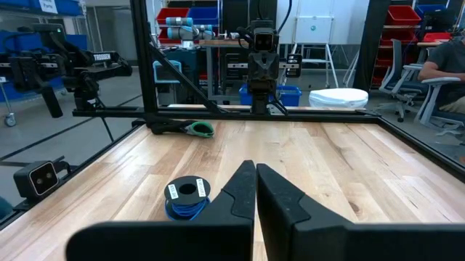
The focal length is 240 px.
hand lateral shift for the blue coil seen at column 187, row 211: Left by 7.4 centimeters.
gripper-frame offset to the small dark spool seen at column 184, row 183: Left by 8.5 centimeters, down by 14.4 centimeters and forward by 21.0 centimeters.
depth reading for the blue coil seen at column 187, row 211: 32.4 centimeters.
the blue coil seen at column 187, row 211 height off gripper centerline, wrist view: Down by 16.2 centimeters.
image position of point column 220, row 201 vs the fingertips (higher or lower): Lower.
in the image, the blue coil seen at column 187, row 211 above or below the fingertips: Below.
